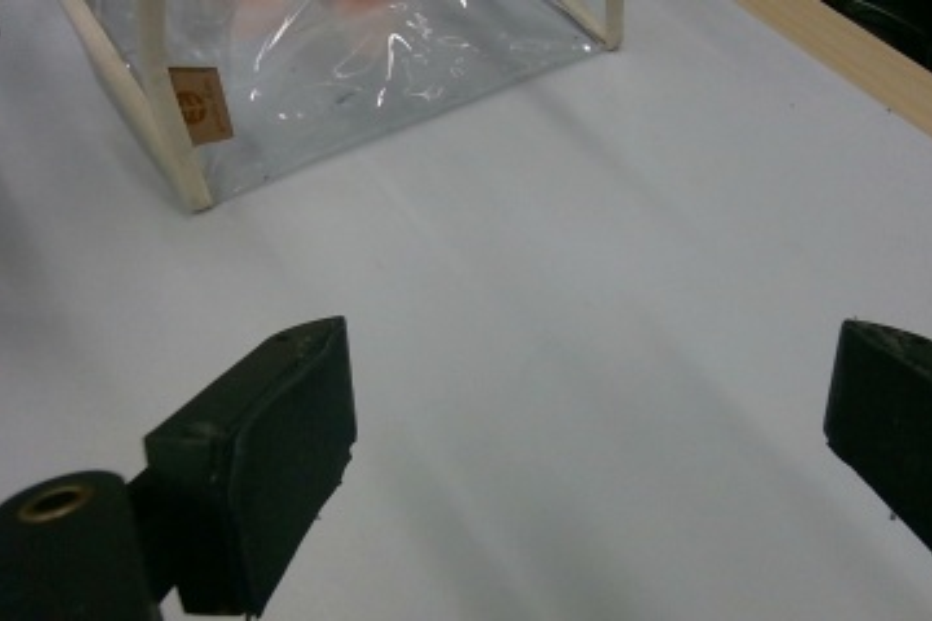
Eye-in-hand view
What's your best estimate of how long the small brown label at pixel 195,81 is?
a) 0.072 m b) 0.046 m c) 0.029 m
c)

